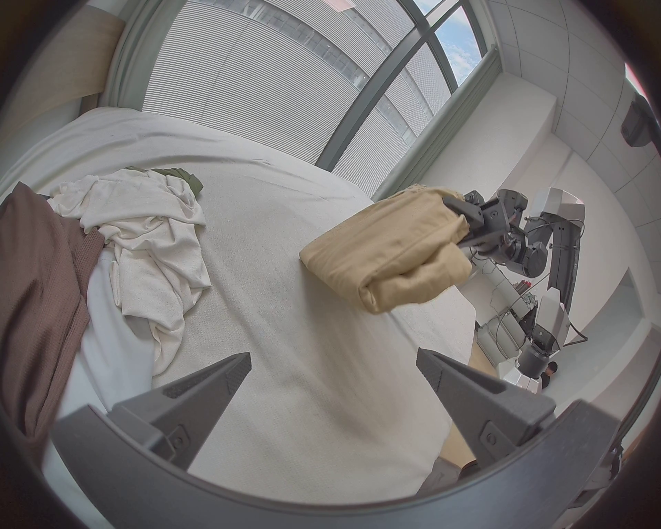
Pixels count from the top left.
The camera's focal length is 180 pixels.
Of the point at column 234, row 220 and the point at column 303, row 414, nearest the camera position is the point at column 303, row 414.
The distance between the lens and the point at column 298, row 157 is 125 cm.
From the point at column 303, row 414 to the point at column 319, row 224 it is 44 cm.
The distance from the camera to the point at column 319, row 224 is 50 cm.
Of the point at column 372, row 150 and the point at column 376, row 367, the one in front from the camera's view is the point at column 376, row 367.
The distance between the lens and the point at column 319, row 406 is 17 cm.
The distance separating the point at column 234, row 220 and the point at column 372, row 150 is roughly 156 cm.
